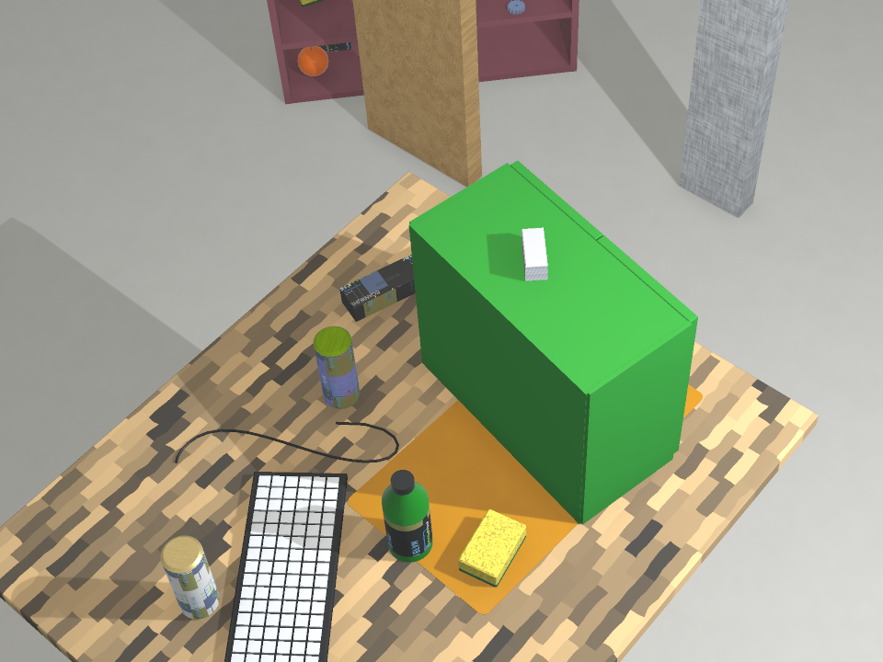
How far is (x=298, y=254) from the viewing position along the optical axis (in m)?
3.38

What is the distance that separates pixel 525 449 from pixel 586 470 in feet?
0.47

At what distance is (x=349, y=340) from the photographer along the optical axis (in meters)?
2.02

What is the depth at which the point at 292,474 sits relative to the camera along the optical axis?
2.04 metres

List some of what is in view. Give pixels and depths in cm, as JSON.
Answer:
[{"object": "sponge", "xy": [492, 548], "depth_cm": 193.3}]

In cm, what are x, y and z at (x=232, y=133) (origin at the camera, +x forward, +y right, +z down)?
(363.0, -51.6, -48.6)

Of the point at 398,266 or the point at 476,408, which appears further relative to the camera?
the point at 398,266

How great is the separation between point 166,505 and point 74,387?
122.4 cm

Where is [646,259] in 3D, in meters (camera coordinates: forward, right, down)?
(3.322, 0.462, -0.161)

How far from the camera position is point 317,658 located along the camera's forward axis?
186.4cm

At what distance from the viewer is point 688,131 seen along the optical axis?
3.30 m

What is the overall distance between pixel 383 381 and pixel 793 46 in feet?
6.63

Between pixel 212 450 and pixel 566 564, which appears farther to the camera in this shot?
pixel 212 450

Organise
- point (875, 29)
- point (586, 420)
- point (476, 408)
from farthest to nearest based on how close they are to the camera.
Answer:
point (875, 29) → point (476, 408) → point (586, 420)

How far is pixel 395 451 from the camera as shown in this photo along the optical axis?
2.06 m

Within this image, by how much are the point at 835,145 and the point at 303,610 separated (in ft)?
6.93

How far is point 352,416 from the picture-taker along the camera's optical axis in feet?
6.92

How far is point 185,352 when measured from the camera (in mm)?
3222
